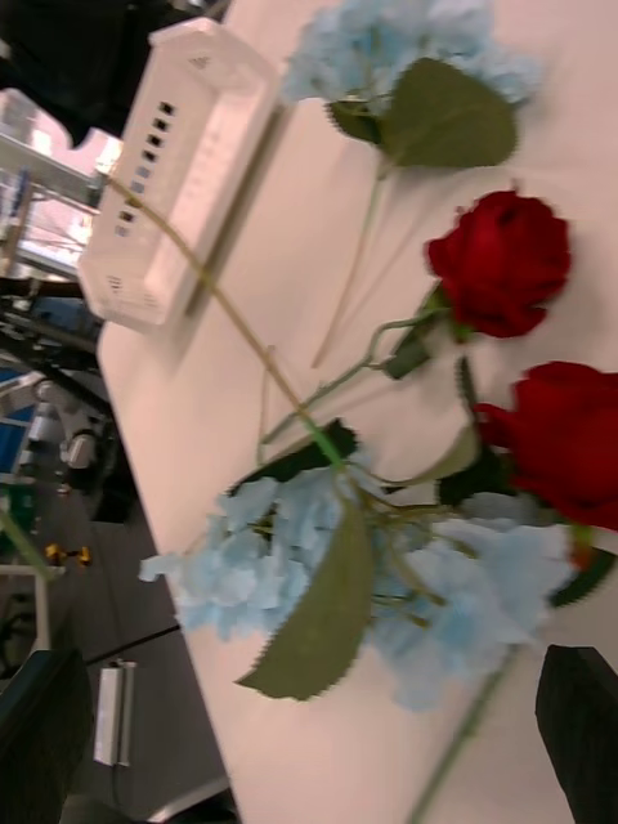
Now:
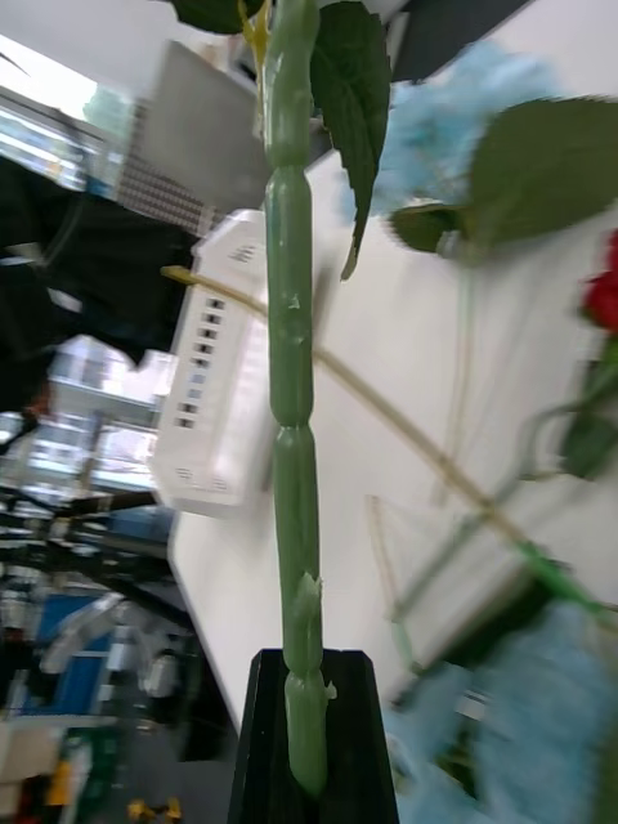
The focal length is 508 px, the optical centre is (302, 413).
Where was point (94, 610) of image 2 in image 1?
[16, 384]
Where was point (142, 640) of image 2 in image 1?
[62, 418]
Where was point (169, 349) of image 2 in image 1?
[113, 133]
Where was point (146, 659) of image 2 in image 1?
[66, 435]
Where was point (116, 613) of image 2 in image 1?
[38, 390]
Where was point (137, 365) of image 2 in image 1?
[76, 143]
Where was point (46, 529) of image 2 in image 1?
out of view
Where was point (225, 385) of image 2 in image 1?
[166, 200]
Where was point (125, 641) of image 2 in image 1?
[46, 416]
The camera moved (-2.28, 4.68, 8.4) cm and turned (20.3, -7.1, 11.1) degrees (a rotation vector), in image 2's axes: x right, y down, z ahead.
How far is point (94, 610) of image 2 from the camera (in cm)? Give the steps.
Match in image 1: (16, 384)
Lens distortion: small
Without the rotation = (16, 384) rotated by (-20.3, 7.1, -11.1) degrees = (97, 615)
Disparity in y = 615 - 610 = 5 px, too small to triangulate
Estimated depth ≈ 231.5 cm
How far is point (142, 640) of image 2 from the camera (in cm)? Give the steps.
Match in image 1: (62, 418)
Lens distortion: small
Without the rotation = (62, 418) rotated by (-20.3, 7.1, -11.1) degrees = (142, 644)
Disparity in y = 644 - 640 = 4 px, too small to triangulate
Estimated depth ≈ 247.6 cm
